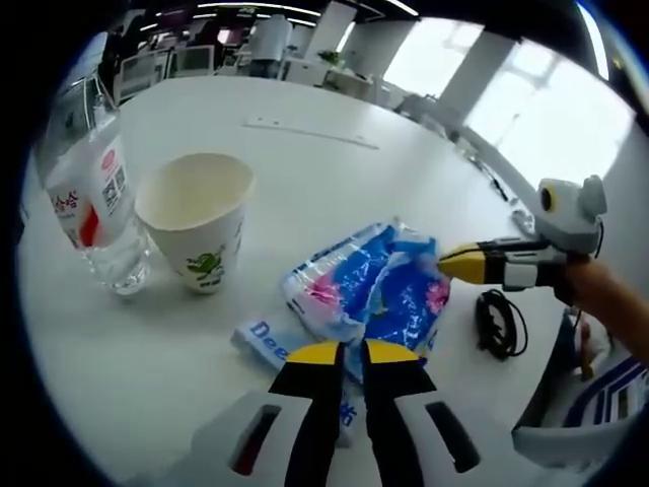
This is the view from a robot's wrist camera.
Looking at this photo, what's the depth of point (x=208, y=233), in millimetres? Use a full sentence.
In this image, the depth of point (x=208, y=233) is roughly 89 mm.
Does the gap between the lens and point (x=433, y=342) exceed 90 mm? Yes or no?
yes
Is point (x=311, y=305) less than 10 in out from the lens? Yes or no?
yes
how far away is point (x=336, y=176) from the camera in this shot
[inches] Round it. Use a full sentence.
In camera coordinates, point (x=336, y=176) has a depth of 12 in.
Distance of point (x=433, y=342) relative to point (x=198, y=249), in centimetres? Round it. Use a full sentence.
The 3D distance between point (x=198, y=249) and point (x=433, y=342) comes to 20 cm.
